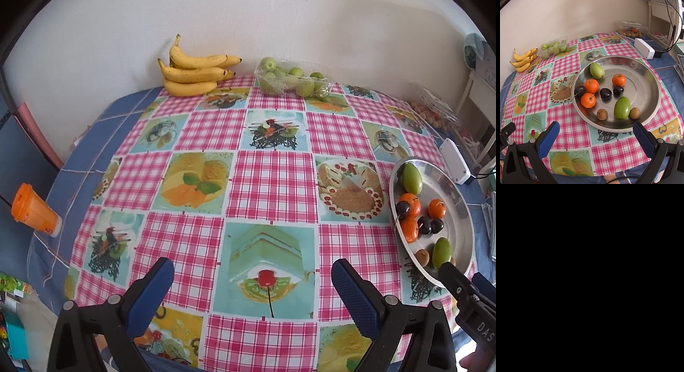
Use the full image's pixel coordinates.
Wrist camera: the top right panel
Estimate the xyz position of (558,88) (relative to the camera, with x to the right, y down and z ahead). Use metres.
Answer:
(-0.111, -0.013, 0.276)

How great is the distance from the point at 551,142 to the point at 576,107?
0.394ft

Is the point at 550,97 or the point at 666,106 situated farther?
the point at 550,97

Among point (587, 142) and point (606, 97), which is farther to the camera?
point (606, 97)

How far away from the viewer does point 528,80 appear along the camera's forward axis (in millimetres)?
359

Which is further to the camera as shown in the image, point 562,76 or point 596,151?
point 562,76

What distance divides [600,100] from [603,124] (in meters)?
0.068

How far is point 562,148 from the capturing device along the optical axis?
0.169 m

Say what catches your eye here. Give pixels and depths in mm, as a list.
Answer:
- round steel tray (645, 67): 212 mm

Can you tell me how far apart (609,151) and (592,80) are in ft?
0.566

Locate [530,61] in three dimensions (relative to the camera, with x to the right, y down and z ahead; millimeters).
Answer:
(-406, -209, 439)

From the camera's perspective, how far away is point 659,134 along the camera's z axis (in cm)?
13.6

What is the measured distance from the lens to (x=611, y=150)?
148 mm

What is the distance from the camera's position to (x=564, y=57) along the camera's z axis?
0.372m

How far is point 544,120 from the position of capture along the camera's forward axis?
0.222m

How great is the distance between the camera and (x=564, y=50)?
1.317 feet

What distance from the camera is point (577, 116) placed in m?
0.210

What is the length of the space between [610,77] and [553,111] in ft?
0.642
